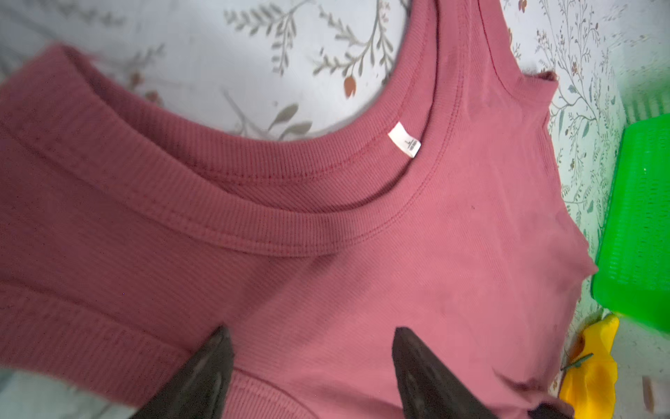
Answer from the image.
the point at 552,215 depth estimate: 0.249 meters
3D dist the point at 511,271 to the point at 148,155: 0.272 meters
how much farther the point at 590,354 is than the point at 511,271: 0.128 meters
